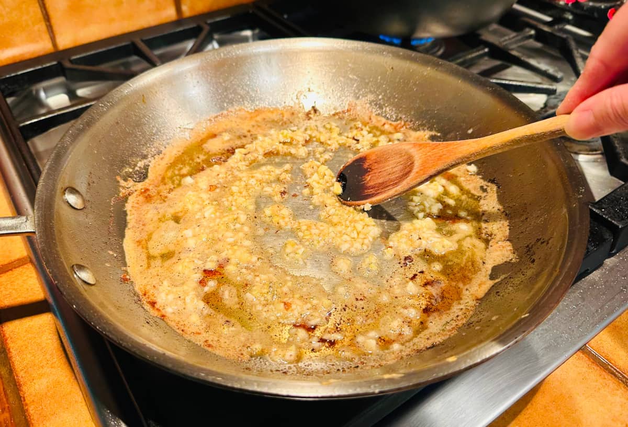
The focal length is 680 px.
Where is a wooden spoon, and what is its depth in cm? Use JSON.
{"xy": [428, 161], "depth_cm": 36.6}
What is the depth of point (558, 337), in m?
0.333
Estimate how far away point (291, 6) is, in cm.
54.3
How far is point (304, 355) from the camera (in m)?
0.320
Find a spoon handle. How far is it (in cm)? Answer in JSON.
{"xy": [519, 137], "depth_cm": 33.2}
